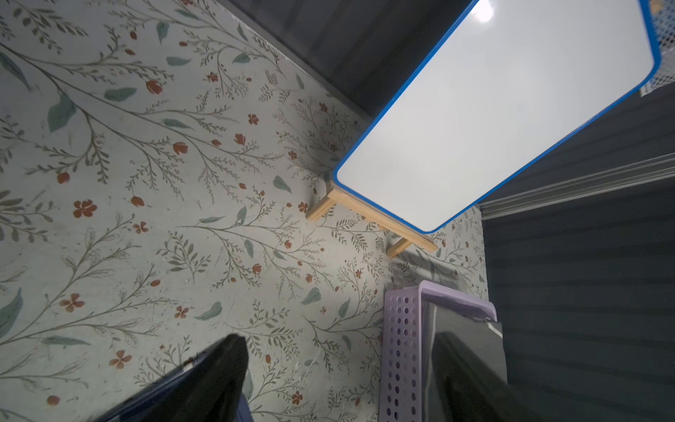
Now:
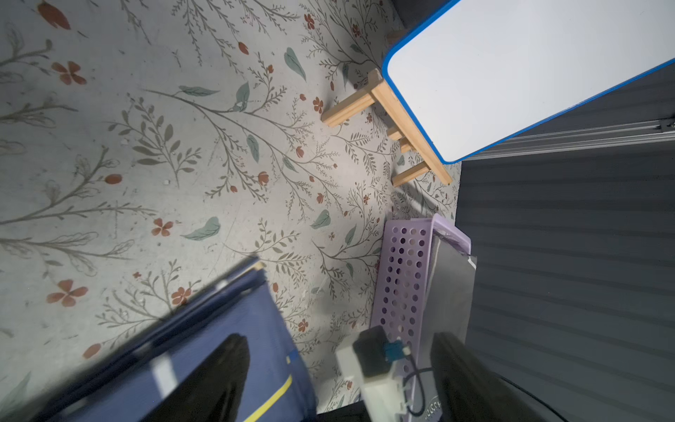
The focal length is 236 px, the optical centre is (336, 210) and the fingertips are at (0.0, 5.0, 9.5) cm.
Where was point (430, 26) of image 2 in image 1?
[361, 145]
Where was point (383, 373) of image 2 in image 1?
out of view
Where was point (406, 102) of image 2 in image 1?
[363, 196]
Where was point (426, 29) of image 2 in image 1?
[358, 147]
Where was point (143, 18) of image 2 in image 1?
[181, 188]
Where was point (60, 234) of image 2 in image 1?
[122, 320]
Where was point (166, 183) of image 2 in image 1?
[186, 282]
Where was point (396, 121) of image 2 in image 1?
[357, 211]
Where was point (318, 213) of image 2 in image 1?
[307, 291]
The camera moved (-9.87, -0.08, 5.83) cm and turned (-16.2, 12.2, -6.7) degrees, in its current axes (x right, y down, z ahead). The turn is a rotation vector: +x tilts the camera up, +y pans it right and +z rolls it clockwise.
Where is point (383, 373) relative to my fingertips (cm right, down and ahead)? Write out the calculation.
In image 1: out of view, so can't triangulate
Estimated depth ≈ 21.2 cm
Right of the camera ≈ 4.2 cm
Down from the camera ≈ 13.8 cm
From the fingertips = (right, down, depth) - fingertips = (4.2, 13.8, 21.2) - (0.0, 5.0, 9.5) = (4.2, 8.8, 11.7) cm
Would closing now pinch that exact spot? no
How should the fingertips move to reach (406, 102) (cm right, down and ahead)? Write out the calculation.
In image 1: (363, 196)
Lens distortion: small
Corrected for the turn = (363, 196) rotated by (16.2, -12.2, 6.7) degrees = (318, 126)
Shift in x = 318 - 406 = -88 px
Pixels from centre = 318 - 336 = -18 px
Depth = (focal length * move right - pixels from centre * move ahead) / shift = (236 * (-9.87) - (-18) * 5.83) / (-88) = (-2329.32 - (-104.94)) / (-88) = -2224.38 / (-88) = 25.3 cm
Right of the camera ≈ 7.5 cm
Down from the camera ≈ -10.8 cm
From the fingertips = (right, down, depth) - fingertips = (7.5, -10.8, 25.3) - (0.0, 5.0, 9.5) = (7.5, -15.8, 15.8) cm
Would closing now pinch that exact spot? no
